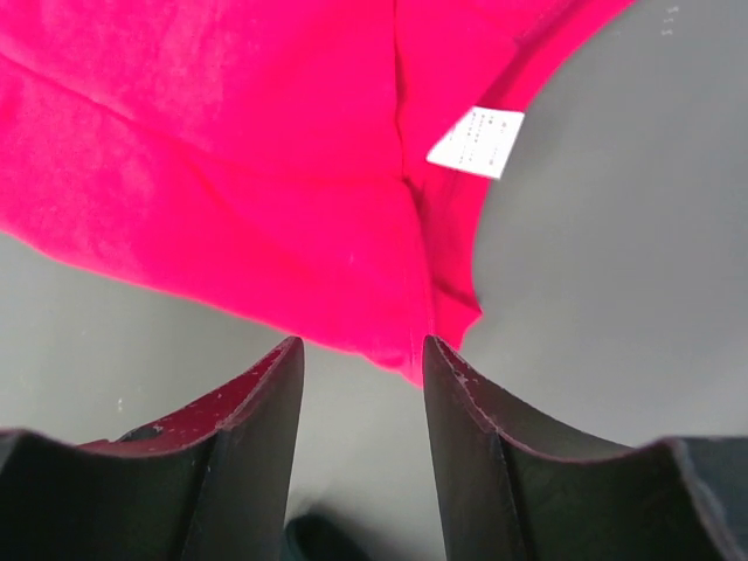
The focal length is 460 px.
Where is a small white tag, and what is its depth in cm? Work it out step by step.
Position in the image: (476, 142)
Opposite edges: (466, 171), (483, 108)
Span in the image = √((483 - 466)² + (171 - 108)²) = 65 px
Physical span ≈ 2.5 cm
Distance from the camera = focal length · physical span / span in the image = 460 · 2.5 / 65 = 17.7 cm
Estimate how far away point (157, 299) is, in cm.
23.4
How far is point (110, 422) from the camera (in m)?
0.265
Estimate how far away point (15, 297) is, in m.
0.239
